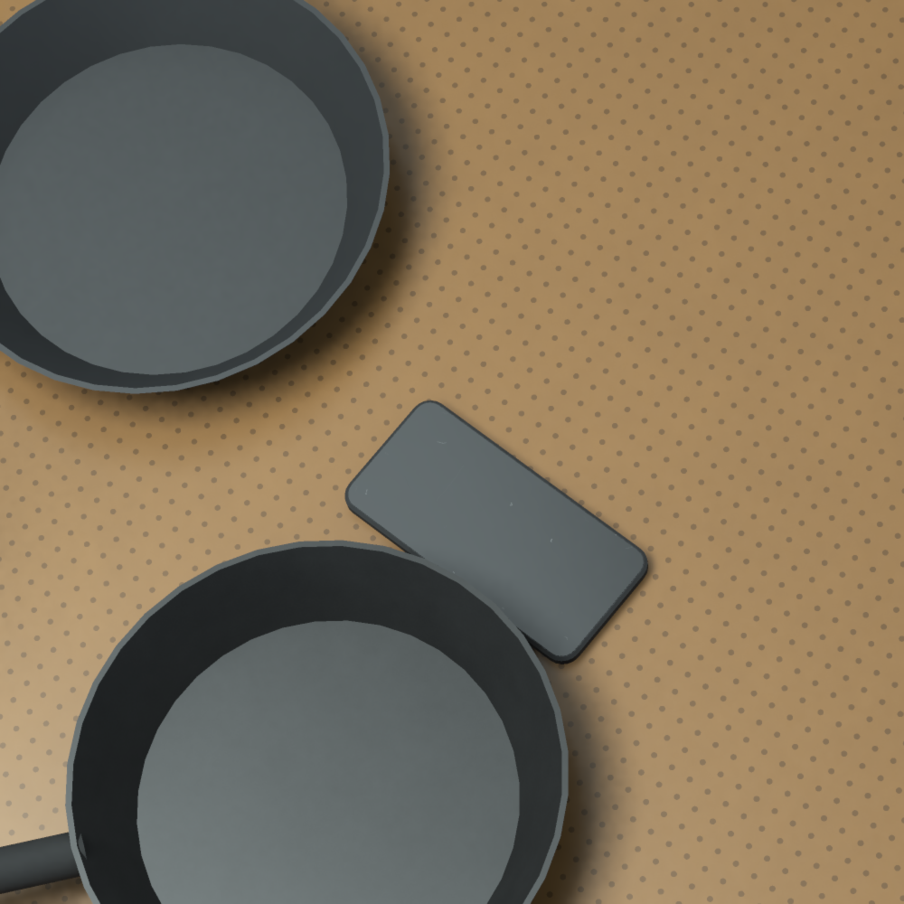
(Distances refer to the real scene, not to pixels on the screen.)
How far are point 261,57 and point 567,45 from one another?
158 mm

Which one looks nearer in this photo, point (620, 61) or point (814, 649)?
point (814, 649)

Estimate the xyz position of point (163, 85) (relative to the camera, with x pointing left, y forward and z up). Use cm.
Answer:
(15.0, 211.1, 19.0)

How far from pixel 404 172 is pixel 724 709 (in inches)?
13.08

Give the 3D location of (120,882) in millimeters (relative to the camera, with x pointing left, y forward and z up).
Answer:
(157, 1935, -205)

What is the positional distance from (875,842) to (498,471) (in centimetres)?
26.2

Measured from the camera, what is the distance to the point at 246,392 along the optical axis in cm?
204.7

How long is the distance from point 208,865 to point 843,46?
0.530 meters

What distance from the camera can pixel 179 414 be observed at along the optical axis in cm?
204.7

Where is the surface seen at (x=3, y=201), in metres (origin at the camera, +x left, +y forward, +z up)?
(0.231, 2.097, 0.129)

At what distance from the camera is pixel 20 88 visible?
2.105 metres

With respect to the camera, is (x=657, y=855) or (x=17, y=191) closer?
(x=657, y=855)

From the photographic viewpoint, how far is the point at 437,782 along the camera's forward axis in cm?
195.8

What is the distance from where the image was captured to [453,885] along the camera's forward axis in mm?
1938

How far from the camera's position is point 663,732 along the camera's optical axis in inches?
77.11

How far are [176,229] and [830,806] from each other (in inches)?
17.75

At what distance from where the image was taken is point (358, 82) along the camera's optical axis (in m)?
2.060

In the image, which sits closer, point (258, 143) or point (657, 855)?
point (657, 855)

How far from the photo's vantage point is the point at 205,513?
2.026 meters

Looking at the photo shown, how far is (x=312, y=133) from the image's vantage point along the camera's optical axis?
2.092m

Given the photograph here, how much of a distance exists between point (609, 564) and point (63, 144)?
1.216 feet
